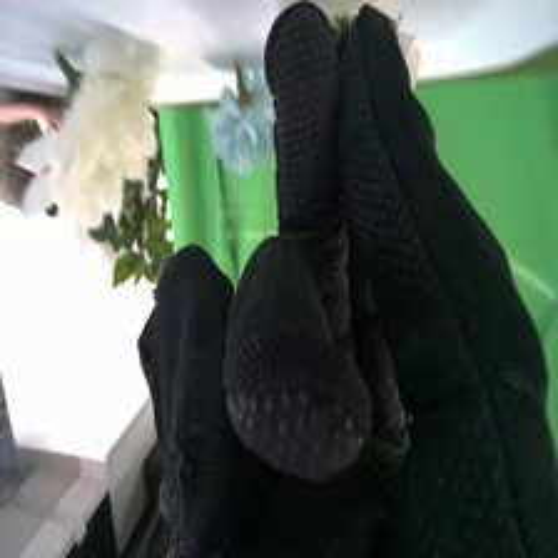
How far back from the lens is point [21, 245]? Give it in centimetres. 242
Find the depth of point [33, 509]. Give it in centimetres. 250
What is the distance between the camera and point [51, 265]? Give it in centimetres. 247
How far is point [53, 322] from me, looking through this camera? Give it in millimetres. 2554
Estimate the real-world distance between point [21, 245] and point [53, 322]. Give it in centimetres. 45
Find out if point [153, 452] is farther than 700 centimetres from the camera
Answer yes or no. no
